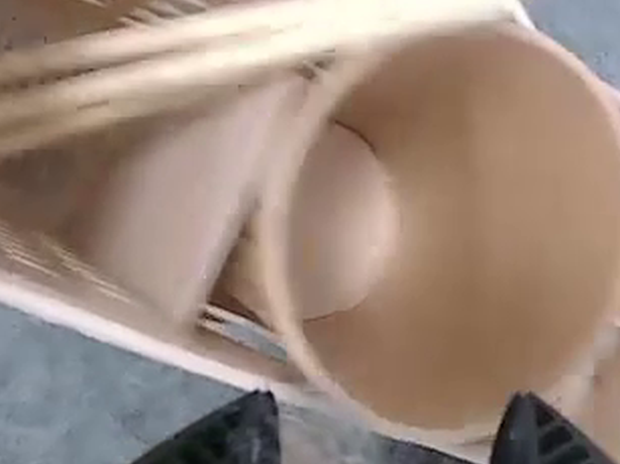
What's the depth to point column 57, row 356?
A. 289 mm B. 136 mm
A

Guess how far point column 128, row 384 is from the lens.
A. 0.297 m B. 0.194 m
A

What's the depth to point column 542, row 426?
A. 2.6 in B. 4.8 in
B

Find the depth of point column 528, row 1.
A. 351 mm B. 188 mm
A

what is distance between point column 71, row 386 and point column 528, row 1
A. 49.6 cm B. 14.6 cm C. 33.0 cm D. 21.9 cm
D

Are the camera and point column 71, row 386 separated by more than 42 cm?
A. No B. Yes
A

